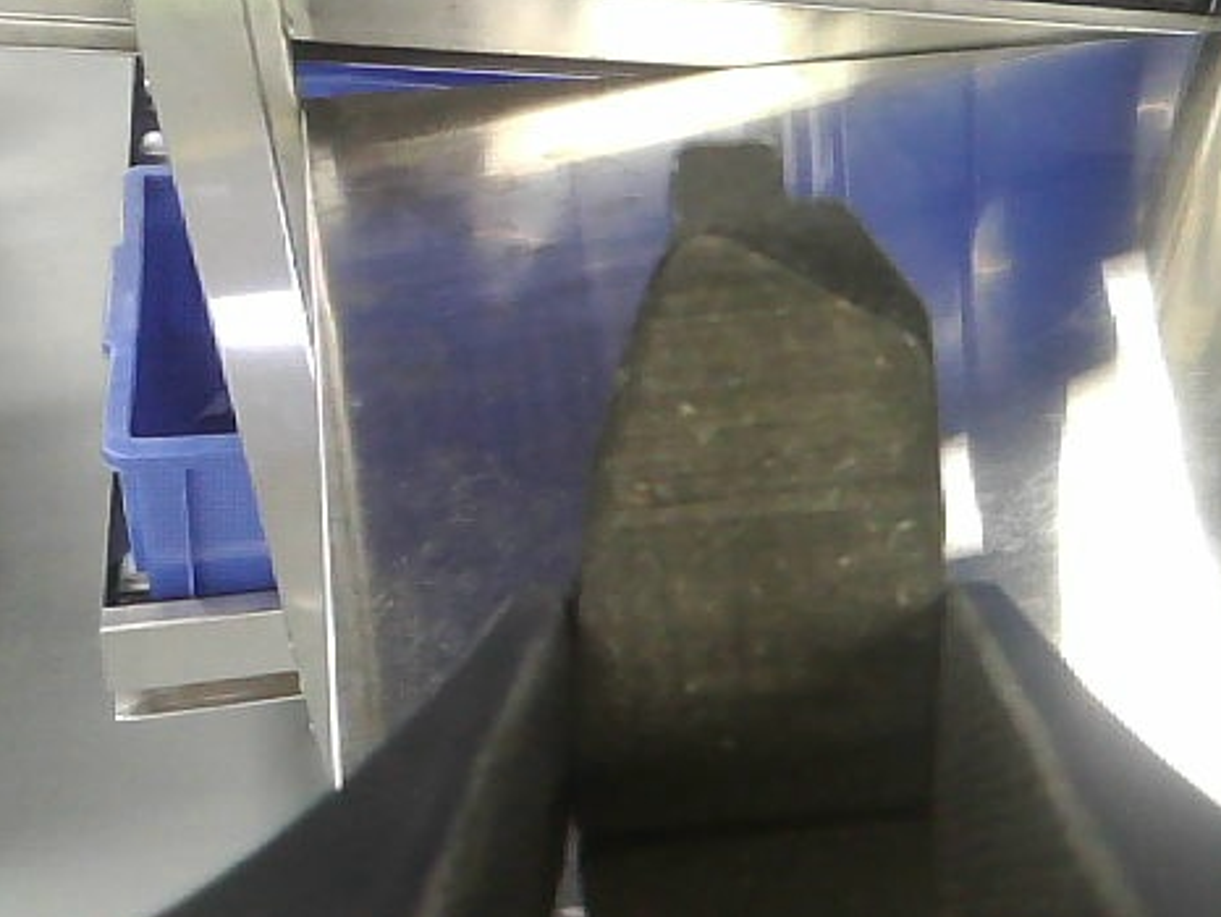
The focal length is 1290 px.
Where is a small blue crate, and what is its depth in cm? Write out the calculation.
Pixel: (182, 561)
Endpoints: (120, 243), (211, 593)
Apparent size = sqrt((211 - 120)**2 + (593 - 243)**2) = 362 px
True size ~ 29.7 cm
Distance = focal length * true size / apparent size = 1290 * 29.7 / 362 = 105.8 cm
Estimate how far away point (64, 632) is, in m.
1.436
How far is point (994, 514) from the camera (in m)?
0.459
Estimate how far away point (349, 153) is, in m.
0.611
